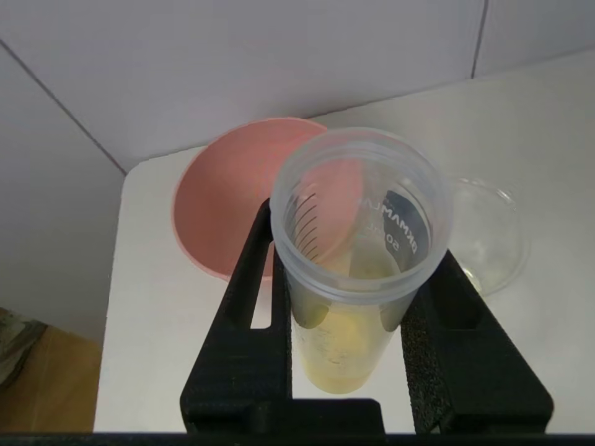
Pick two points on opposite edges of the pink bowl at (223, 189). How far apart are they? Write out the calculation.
Physical size ≈ 13.7 cm
Edges: (187, 254), (276, 118)
Size in pixels = √((276 - 187)² + (254 - 118)²) = 163 px
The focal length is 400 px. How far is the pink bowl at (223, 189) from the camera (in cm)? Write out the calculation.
Depth = focal length × physical size / size in pixels = 400 × 13.7 / 163 = 33.6 cm
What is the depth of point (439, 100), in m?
0.422
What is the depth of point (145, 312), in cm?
37.3
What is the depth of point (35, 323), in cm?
122.8
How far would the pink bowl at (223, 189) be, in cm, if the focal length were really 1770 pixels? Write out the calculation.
Depth = focal length × physical size / size in pixels = 1770 × 13.7 / 163 = 148.8 cm
